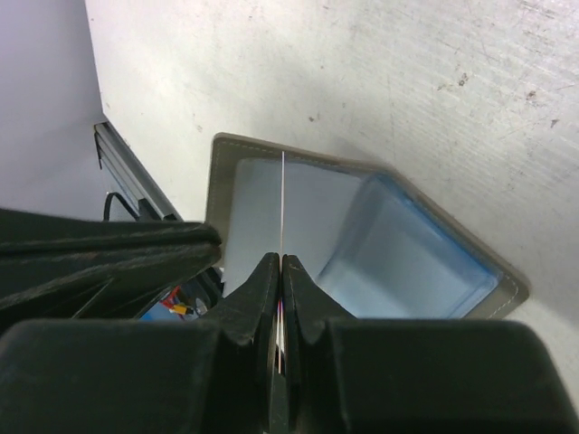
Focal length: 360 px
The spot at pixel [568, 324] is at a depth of 12.9 centimeters.
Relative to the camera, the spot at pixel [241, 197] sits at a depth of 18.0 centimeters.
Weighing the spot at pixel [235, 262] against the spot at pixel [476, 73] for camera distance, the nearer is the spot at pixel [476, 73].
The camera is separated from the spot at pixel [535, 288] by 13.4 centimeters.
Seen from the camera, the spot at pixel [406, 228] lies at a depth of 16.4 centimeters.
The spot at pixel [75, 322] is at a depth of 3.4 centimeters.
